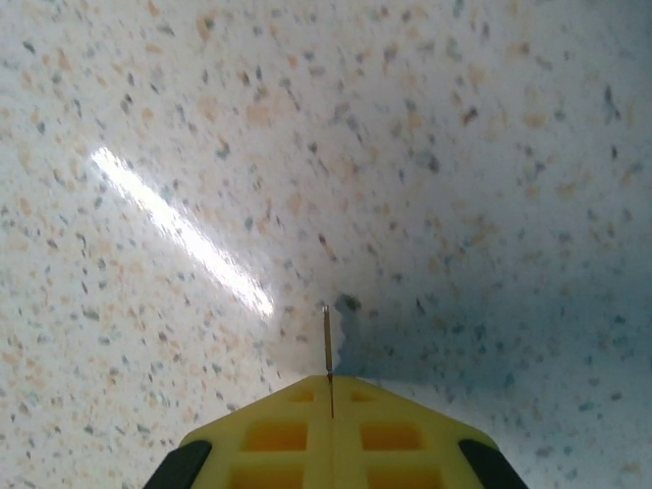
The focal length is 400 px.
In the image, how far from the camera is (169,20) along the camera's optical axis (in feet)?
0.27

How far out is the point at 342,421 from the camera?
0.228ft

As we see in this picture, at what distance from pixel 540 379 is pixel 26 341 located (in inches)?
5.41

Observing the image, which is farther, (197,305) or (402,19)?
(197,305)

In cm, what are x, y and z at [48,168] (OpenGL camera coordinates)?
(-6.7, 1.9, -9.5)

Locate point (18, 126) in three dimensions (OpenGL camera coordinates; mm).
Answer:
(-73, 29, -93)

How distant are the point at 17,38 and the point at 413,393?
0.12 meters

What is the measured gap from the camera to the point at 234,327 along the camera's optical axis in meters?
0.10

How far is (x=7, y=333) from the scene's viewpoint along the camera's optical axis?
112mm

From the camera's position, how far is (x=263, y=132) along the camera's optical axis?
0.283 feet

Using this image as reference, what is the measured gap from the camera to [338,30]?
7.9cm

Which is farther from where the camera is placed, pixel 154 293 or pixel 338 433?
pixel 154 293

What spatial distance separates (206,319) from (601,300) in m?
0.09

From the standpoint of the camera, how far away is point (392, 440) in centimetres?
7.3

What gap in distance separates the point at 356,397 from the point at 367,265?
0.03 meters

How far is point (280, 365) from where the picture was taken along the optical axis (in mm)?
103

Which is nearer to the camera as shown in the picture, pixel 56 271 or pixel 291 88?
pixel 291 88

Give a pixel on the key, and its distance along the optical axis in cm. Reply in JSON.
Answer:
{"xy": [327, 341], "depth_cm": 9.9}
